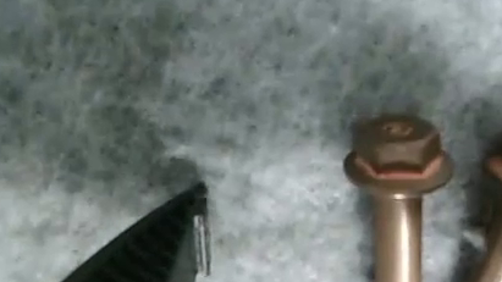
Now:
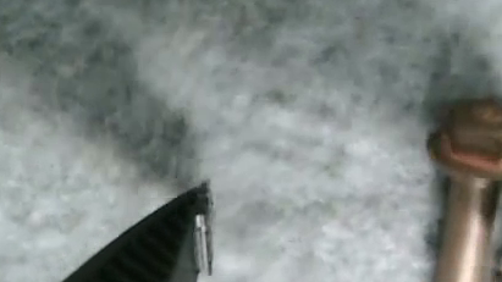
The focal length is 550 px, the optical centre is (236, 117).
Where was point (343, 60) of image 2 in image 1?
[236, 90]
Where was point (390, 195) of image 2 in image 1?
[303, 224]
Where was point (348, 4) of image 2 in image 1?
[233, 34]
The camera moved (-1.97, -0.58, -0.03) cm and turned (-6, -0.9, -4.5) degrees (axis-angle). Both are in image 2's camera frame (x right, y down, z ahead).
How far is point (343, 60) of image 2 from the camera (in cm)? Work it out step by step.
Same point in image 1: (236, 90)
Lens distortion: small
Corrected for the turn = (236, 90) rotated by (6, 0.9, 4.5) degrees = (249, 32)
Disparity in x = 249 - 343 = -94 px
Pixels from centre = 249 - 236 = 13 px
Depth = (focal length × move right - pixels from centre × move ahead) / disparity = (550 × (-1.97) - 13 × (-0.03)) / (-94) = (-1083.5 - (-0.39)) / (-94) = -1083.11 / (-94) = 11.5 cm
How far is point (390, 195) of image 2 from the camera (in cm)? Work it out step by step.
Same point in image 1: (303, 224)
Lens distortion: small
Corrected for the turn = (303, 224) rotated by (6, 0.9, 4.5) degrees = (304, 171)
Disparity in x = 304 - 390 = -86 px
Pixels from centre = 304 - 236 = 68 px
Depth = (focal length × move right - pixels from centre × move ahead) / disparity = (550 × (-1.97) - 68 × (-0.03)) / (-86) = (-1083.5 - (-2.04)) / (-86) = -1081.46 / (-86) = 12.6 cm
